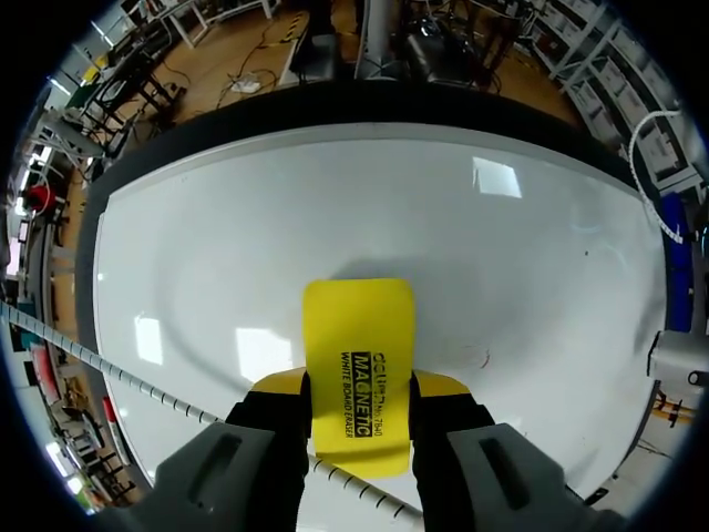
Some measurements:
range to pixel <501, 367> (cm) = 12.6
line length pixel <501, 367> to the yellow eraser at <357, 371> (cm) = 10.4
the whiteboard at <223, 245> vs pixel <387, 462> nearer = pixel <387, 462>
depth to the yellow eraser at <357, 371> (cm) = 9.1
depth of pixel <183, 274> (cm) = 13.5
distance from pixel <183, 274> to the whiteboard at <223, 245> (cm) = 4.3
